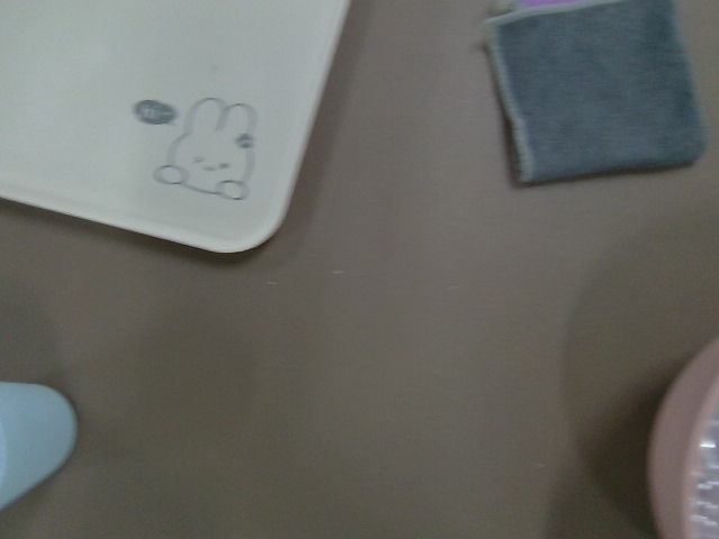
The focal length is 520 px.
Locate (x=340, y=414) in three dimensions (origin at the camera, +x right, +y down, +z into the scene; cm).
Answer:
(-1.2, 9.1, 32.1)

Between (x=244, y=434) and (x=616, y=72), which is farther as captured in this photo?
(x=616, y=72)

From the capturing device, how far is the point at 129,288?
33.0 cm

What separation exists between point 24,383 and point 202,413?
0.371ft

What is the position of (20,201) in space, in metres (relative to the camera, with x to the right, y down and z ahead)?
(-0.220, -0.043, 0.336)

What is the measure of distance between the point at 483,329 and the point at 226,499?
0.189 metres

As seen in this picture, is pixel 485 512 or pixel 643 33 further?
pixel 643 33

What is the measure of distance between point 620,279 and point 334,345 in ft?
0.618

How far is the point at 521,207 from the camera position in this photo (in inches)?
13.34

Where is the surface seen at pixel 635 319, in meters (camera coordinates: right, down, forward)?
(0.174, 0.033, 0.330)

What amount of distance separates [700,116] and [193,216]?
33.3 cm

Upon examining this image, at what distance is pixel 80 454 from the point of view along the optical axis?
12.46 inches

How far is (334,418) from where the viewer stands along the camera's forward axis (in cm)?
32.1

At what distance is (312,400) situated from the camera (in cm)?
32.2

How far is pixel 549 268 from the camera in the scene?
0.334 m

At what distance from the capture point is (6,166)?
1.109 ft

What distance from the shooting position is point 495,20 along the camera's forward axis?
13.60 inches

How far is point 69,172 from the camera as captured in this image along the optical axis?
338 millimetres

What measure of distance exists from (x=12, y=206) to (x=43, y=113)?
64 millimetres

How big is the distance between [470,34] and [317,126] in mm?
122
